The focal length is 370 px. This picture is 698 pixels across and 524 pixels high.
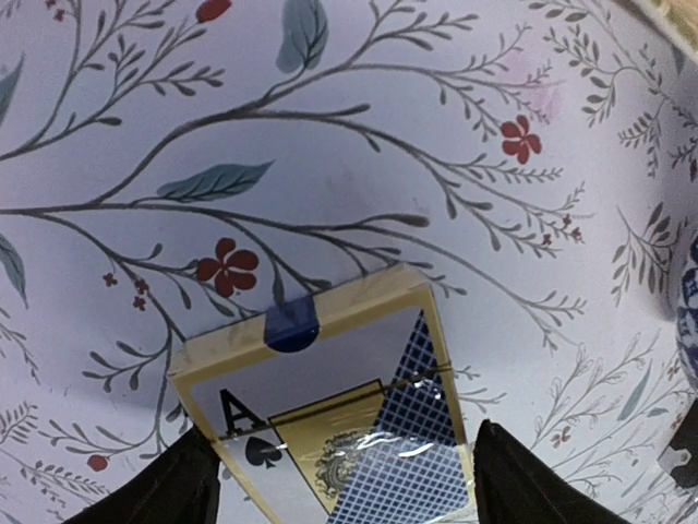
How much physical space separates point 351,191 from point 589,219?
8.3 centimetres

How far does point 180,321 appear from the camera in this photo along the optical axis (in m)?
0.094

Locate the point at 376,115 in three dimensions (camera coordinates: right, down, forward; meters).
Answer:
(0.008, -0.036, 0.090)

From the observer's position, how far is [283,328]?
86 millimetres

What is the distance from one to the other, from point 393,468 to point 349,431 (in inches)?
0.81

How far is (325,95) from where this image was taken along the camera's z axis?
0.087 meters

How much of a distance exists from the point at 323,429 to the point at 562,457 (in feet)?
0.425

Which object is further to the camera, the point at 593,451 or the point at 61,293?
the point at 593,451

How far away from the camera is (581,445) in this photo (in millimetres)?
139

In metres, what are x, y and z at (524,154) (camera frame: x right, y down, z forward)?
(0.053, -0.030, 0.099)

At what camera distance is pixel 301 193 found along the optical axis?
0.302 feet

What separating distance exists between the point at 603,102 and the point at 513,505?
12.6 centimetres

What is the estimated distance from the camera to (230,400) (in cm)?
8.2

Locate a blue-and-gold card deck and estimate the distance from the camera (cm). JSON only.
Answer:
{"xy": [328, 382], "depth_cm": 8.4}

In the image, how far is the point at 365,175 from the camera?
0.093 metres

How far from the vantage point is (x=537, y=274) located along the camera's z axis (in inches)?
4.29

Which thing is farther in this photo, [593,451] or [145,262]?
[593,451]

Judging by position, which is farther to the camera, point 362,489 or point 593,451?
point 593,451
